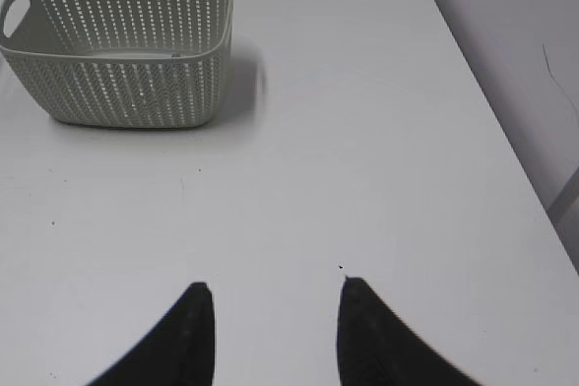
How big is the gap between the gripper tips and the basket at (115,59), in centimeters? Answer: 34.9
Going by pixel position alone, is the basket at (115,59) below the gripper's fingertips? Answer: no
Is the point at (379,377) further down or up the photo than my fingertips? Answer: down
